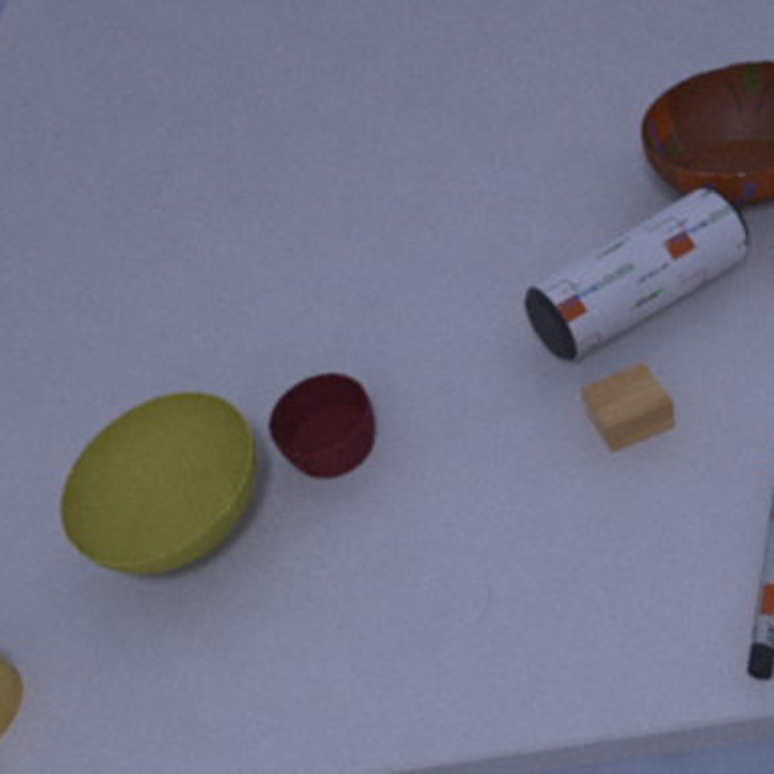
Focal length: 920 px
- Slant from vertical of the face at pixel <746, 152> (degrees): 90°
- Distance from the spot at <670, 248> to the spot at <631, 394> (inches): 4 inches
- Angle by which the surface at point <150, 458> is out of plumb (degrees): 44°
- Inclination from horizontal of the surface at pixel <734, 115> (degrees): 50°
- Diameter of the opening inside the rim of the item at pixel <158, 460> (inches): 5 inches
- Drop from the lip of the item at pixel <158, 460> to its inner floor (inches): 2 inches
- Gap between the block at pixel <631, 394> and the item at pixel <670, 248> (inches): 1 inch
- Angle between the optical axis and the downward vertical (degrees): 44°
